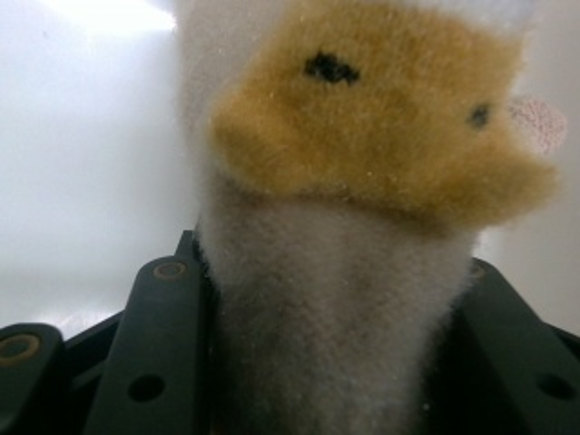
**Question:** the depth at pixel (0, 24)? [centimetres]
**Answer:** Its depth is about 10.9 cm.

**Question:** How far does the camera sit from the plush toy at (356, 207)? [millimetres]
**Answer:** Approximately 63 mm.

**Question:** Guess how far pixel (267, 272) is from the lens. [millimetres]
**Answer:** The depth is 65 mm.

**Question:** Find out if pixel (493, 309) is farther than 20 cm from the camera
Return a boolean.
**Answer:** false

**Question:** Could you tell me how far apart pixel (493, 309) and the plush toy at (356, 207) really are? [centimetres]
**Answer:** 3.2 cm or so.

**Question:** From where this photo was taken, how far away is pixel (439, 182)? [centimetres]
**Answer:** It's roughly 6.1 cm from the lens.

